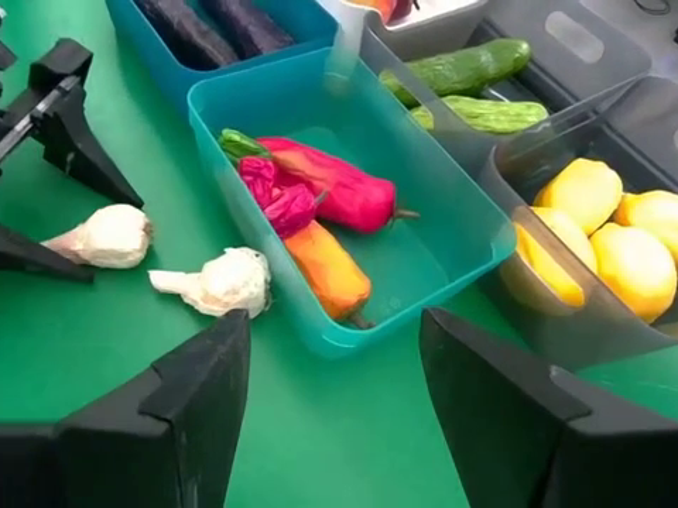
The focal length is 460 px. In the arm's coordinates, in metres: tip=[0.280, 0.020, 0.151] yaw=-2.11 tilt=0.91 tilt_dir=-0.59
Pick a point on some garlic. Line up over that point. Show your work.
Garlic: pixel (106, 244)
Spot straight below the gripper: (292, 444)
Error right in the picture: about -0.111 m
Error up in the picture: about 0.101 m
Picture right, in the arm's axes = (cos(yaw), sin(yaw)) = (cos(-2.11), sin(-2.11)) = (-0.513, -0.858)
Picture up, in the arm's axes = (-sin(yaw), cos(yaw)) = (0.858, -0.513)
Move = error right * picture right + error up * picture up = -0.111 * (-0.513, -0.858) + 0.101 * (0.858, -0.513) = (0.144, 0.043) m
Goal = tip + move = (0.280, 0.020) + (0.144, 0.043) = (0.424, 0.063) m
Distance to move = sqrt(0.144^2 + 0.043^2) = 0.150 m
Already lined up (within 0.02 m)? 0.150 >= 0.02, so no
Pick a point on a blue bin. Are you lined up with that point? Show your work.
Blue bin: pixel (314, 28)
Spot straight below the gripper: (292, 444)
Error right in the picture: about 0.010 m
Error up in the picture: about 0.285 m
Picture right, in the arm's axes = (cos(yaw), sin(yaw)) = (cos(-2.11), sin(-2.11)) = (-0.513, -0.858)
Picture up, in the arm's axes = (-sin(yaw), cos(yaw)) = (0.858, -0.513)
Move = error right * picture right + error up * picture up = 0.010 * (-0.513, -0.858) + 0.285 * (0.858, -0.513) = (0.239, -0.155) m
Goal = tip + move = (0.280, 0.020) + (0.239, -0.155) = (0.519, -0.135) m
Distance to move = sqrt(0.239^2 + (-0.155)^2) = 0.285 m
Lined up (within 0.02 m)? 0.285 >= 0.02, so no
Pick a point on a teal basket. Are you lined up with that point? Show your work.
Teal basket: pixel (424, 258)
Spot straight below the gripper: (292, 444)
Error right in the picture: about 0.090 m
Error up in the picture: about 0.120 m
Picture right, in the arm's axes = (cos(yaw), sin(yaw)) = (cos(-2.11), sin(-2.11)) = (-0.513, -0.858)
Picture up, in the arm's axes = (-sin(yaw), cos(yaw)) = (0.858, -0.513)
Move = error right * picture right + error up * picture up = 0.090 * (-0.513, -0.858) + 0.120 * (0.858, -0.513) = (0.057, -0.139) m
Goal = tip + move = (0.280, 0.020) + (0.057, -0.139) = (0.337, -0.119) m
Distance to move = sqrt(0.057^2 + (-0.139)^2) = 0.150 m
Lined up (within 0.02 m)? 0.150 >= 0.02, so no
